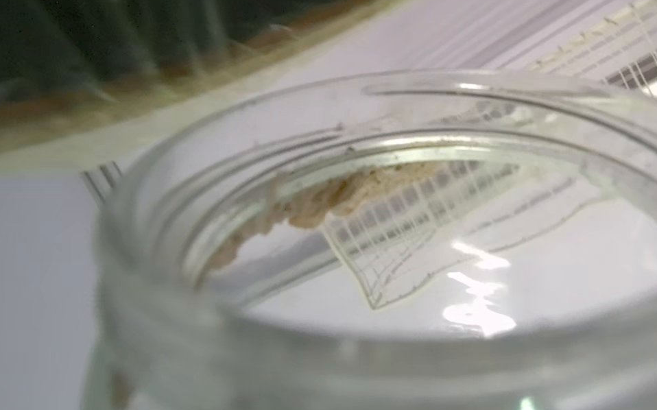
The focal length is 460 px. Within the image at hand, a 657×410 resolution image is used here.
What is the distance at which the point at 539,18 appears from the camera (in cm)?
37.1

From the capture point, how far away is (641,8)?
0.302m

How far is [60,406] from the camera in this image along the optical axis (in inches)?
24.40

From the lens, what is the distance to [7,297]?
2.030 feet
